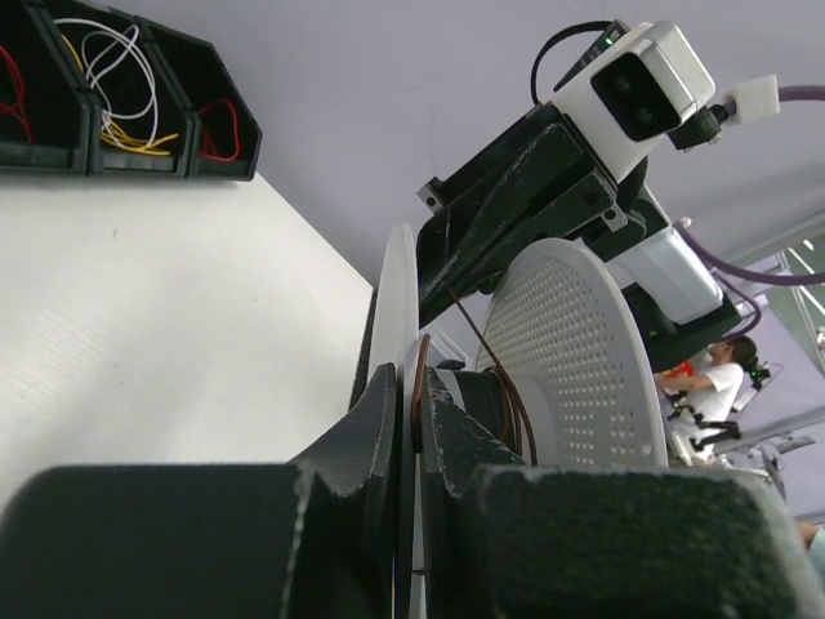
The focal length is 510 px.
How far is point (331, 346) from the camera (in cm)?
71.0
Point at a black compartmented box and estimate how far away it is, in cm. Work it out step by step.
Position in the image: (227, 141)
Edge pixels: (184, 34), (234, 180)
Size in the image = √((234 - 184)² + (180 - 34)²) = 154 px
Real size ≈ 18.2 cm
Depth = focal length · real size / size in the image = 510 · 18.2 / 154 = 60.3 cm
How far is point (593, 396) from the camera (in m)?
0.19
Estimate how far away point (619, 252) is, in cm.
38.7
